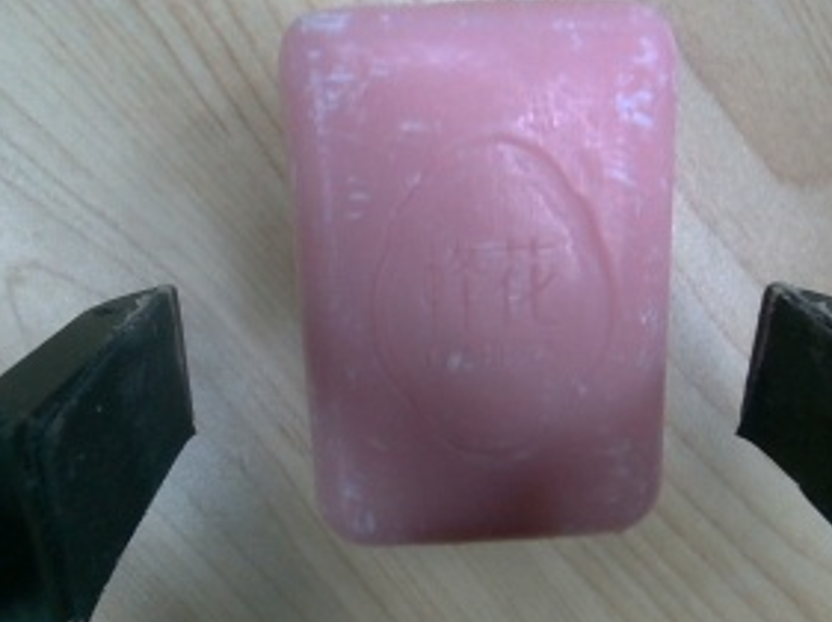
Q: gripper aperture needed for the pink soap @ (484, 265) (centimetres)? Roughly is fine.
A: Close to 5 centimetres.
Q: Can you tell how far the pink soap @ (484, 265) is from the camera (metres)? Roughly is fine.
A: Maybe 0.08 metres.
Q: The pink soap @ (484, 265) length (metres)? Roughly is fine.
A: About 0.07 metres, I think.
